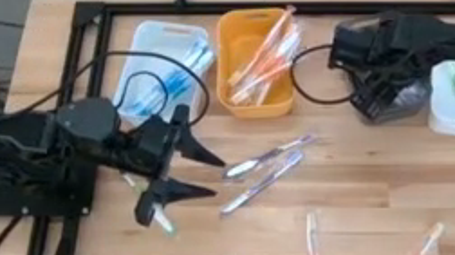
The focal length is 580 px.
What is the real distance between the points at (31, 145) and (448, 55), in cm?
58.1
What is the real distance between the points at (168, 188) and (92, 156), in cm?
12.1
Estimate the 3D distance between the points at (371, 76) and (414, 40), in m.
0.22
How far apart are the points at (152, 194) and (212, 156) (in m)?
0.11
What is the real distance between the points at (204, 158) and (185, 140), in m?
0.04
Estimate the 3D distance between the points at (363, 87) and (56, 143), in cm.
47.3
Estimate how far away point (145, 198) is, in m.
0.78
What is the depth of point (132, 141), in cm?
82.1
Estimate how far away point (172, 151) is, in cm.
85.2
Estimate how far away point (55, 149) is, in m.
0.80
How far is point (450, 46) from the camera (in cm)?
74.6
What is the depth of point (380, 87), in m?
0.95
